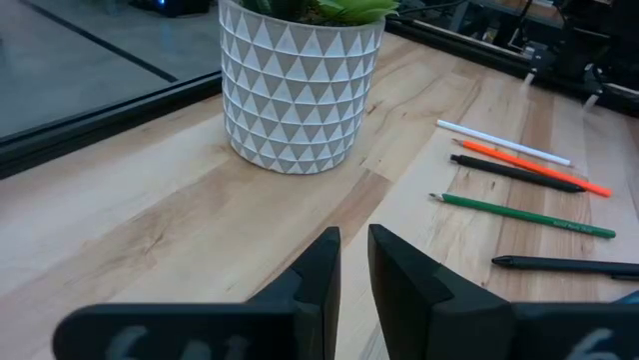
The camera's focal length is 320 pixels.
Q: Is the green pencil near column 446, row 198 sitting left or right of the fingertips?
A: right
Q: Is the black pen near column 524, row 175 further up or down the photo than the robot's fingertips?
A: up
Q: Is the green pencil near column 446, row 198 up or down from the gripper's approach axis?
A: down
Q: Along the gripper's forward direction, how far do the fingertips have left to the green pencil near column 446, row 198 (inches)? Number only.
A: 7.0
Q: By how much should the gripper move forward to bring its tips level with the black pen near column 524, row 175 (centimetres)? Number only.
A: 23.0
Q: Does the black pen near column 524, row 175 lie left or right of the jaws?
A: right
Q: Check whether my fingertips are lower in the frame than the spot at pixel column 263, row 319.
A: no
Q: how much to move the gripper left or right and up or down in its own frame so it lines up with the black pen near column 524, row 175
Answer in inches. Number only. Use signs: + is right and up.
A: [8.1, -2.1]
